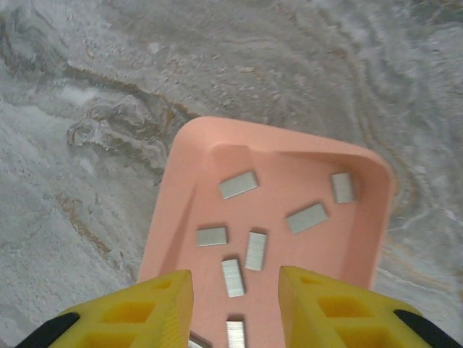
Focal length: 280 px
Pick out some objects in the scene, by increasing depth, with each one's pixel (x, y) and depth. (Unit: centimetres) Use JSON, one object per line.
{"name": "silver metal block", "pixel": [342, 184], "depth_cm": 19.1}
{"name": "silver metal block", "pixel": [315, 214], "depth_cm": 19.3}
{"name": "silver metal block", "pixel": [257, 241], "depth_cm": 20.0}
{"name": "silver metal block", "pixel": [231, 272], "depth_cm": 20.2}
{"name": "silver metal block", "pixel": [247, 181], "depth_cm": 20.6}
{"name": "silver metal block", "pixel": [211, 236], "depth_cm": 20.7}
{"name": "pink plastic tray", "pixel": [239, 202], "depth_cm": 20.9}

